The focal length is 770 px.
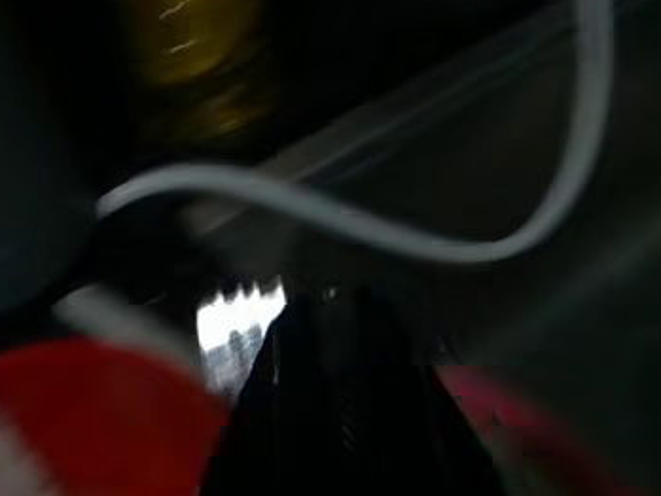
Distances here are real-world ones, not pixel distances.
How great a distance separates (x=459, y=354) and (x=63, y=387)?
1.104 ft

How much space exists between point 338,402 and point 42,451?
16.5 centimetres

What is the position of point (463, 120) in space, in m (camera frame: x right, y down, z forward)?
(0.078, -0.077, 0.463)

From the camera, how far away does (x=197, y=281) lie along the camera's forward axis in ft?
1.093

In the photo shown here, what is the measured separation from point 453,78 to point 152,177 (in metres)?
0.191

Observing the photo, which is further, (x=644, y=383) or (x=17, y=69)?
(x=644, y=383)

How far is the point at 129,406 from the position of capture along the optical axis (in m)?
0.205

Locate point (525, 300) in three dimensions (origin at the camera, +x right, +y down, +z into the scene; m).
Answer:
(0.128, 0.034, 0.525)

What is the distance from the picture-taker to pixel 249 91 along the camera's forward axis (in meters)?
0.426

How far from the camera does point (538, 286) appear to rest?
0.529 meters

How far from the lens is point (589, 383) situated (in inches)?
20.13

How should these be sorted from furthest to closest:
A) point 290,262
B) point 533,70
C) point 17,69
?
point 533,70
point 290,262
point 17,69

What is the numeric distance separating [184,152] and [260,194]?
0.055m

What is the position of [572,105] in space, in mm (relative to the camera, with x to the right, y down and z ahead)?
(155, -93, 507)

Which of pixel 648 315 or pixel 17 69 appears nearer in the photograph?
pixel 17 69

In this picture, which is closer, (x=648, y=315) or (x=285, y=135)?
(x=285, y=135)

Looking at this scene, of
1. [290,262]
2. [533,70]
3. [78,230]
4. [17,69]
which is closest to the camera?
[17,69]

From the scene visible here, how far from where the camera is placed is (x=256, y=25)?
0.420 meters

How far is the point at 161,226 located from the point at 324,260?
3.55 inches

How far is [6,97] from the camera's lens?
293 millimetres

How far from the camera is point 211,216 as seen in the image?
39.5cm

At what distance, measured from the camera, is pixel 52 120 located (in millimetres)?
327

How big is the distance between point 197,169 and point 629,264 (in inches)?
13.02
